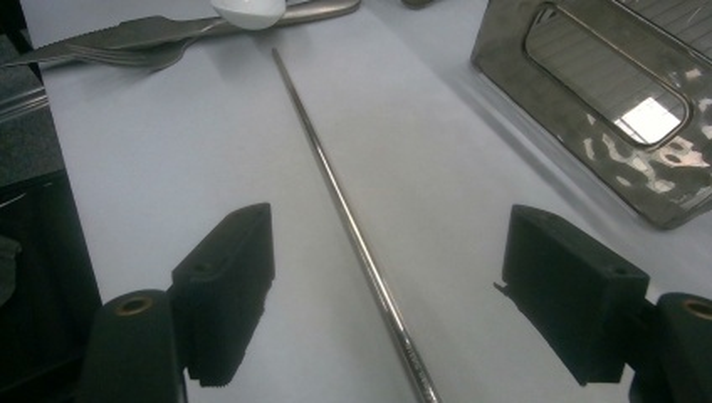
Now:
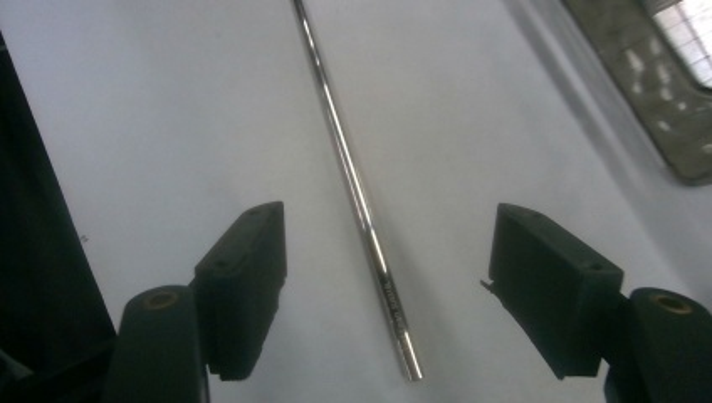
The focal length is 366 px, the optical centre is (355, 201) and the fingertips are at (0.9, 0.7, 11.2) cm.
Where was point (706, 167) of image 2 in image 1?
[672, 213]
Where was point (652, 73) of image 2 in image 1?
[599, 142]
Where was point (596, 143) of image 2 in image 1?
[572, 203]
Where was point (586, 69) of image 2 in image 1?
[547, 147]
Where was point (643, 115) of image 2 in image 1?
[604, 175]
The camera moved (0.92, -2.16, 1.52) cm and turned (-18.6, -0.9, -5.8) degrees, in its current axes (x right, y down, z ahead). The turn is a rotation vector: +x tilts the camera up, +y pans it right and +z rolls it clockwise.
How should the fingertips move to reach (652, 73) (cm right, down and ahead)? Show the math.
Match in image 1: (599, 142)
Lens distortion: small
Corrected for the turn = (599, 142) rotated by (18.6, 0.9, 5.8) degrees = (645, 37)
Parallax in y = 37 - 73 = -36 px
Pixels from centre = 37 - 201 = -164 px
Depth = (focal length * move down - pixels from centre * move ahead) / parallax = (366 * (-2.16) - (-164) * 1.52) / (-36) = (-790.56 - (-249.28)) / (-36) = -541.28 / (-36) = 15.0 cm
Right of the camera: about 12.3 cm
Down from the camera: about -5.4 cm
Offset = (right, down, depth) - fingertips = (12.3, -5.4, 15.0) - (0.9, 0.7, 11.2) = (11.4, -6.1, 3.8) cm
Between the fingers? no
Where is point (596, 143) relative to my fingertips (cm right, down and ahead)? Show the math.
Match in image 1: (572, 203)
Lens distortion: small
Corrected for the turn = (572, 203) rotated by (18.6, 0.9, 5.8) degrees = (594, 104)
Parallax in y = 104 - 143 = -39 px
Pixels from centre = 104 - 201 = -97 px
Depth = (focal length * move down - pixels from centre * move ahead) / parallax = (366 * (-2.16) - (-97) * 1.52) / (-39) = (-790.56 - (-147.44)) / (-39) = -643.12 / (-39) = 16.5 cm
Right of the camera = (x - centre x) * depth / focal length = (596 - 355) * 16.5 / 366 = 10.9 cm
Down from the camera = (y - centre y) * depth / focal length = (143 - 201) * 16.5 / 366 = -2.6 cm
Offset = (right, down, depth) - fingertips = (10.9, -2.6, 16.5) - (0.9, 0.7, 11.2) = (10.0, -3.3, 5.3) cm
Between the fingers? no
